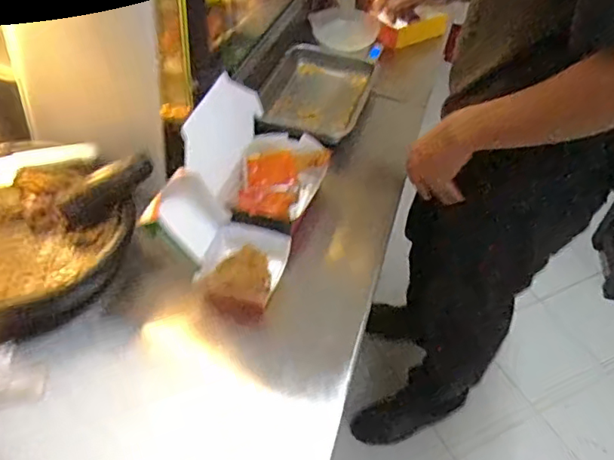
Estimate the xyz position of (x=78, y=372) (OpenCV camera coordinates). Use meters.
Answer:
(-0.311, 0.193, 0.761)

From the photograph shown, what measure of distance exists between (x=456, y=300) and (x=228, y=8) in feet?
3.11

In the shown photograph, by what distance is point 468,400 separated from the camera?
1.52 metres

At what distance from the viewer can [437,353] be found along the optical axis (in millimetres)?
1554

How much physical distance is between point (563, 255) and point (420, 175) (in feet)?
4.73

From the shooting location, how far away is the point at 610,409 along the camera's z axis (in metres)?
1.66

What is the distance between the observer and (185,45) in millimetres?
806

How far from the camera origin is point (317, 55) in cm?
123.8

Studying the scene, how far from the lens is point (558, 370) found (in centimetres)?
176.3

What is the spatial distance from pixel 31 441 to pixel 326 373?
505 mm

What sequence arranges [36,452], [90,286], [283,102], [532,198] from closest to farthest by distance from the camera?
[36,452] < [90,286] < [283,102] < [532,198]

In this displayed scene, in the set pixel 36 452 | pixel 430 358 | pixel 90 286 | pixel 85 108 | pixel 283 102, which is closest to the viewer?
pixel 36 452

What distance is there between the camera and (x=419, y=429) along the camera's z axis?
1.53 m

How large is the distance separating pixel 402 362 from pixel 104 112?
1.04 m

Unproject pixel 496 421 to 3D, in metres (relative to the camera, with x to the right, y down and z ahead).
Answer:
(0.508, 0.512, 1.498)

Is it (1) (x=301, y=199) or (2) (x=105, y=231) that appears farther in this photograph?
(1) (x=301, y=199)

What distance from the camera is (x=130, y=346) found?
827mm

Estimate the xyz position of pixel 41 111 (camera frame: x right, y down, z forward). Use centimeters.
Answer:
(-43.1, -19.3, 90.8)

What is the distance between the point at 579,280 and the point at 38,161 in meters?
1.87

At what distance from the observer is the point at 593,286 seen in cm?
203.7

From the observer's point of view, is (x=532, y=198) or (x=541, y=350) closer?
(x=532, y=198)

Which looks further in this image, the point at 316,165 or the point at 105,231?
the point at 316,165

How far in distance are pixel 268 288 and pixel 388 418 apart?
895mm
